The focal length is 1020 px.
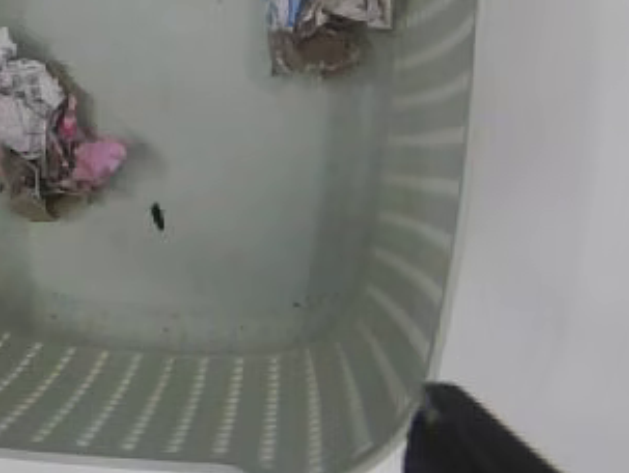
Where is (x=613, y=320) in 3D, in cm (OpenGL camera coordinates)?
(8.2, -2.3, -29.9)

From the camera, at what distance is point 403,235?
0.268 metres

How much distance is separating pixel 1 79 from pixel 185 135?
0.057 m

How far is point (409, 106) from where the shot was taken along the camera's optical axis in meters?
0.276

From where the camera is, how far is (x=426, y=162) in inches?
9.85

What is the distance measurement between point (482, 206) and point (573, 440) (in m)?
0.070

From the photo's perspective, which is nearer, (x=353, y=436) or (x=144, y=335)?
(x=353, y=436)

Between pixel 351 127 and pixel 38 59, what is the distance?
9.7cm

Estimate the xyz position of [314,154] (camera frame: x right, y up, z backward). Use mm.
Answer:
(0, 24, -301)

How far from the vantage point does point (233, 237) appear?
303 millimetres

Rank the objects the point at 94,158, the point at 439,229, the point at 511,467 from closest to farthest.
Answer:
the point at 511,467
the point at 439,229
the point at 94,158

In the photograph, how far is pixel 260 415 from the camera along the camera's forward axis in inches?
10.16

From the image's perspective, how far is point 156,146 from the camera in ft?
0.991

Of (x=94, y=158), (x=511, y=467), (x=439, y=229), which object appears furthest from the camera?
(x=94, y=158)

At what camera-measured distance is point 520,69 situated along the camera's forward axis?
297 mm

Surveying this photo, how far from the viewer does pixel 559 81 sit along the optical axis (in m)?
0.297

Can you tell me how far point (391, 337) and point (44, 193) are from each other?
0.346 ft

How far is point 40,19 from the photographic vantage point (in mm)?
302

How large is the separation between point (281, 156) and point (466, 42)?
9.3 cm

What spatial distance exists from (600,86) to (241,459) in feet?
0.486

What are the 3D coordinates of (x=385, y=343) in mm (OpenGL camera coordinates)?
(17, -27, -263)

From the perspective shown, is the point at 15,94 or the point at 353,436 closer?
the point at 353,436
